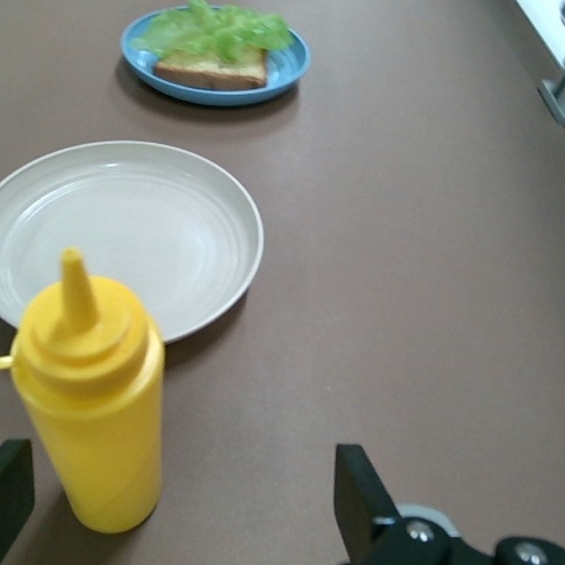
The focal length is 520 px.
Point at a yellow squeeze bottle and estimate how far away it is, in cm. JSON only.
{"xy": [88, 345], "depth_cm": 14.5}
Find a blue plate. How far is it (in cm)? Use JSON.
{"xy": [287, 64], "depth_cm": 54.7}
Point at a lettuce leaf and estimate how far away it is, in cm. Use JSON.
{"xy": [200, 31], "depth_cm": 53.5}
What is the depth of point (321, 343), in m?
0.336
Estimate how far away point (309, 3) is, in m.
0.703
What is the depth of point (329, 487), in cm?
27.5
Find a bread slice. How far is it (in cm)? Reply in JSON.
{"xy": [207, 72], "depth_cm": 51.1}
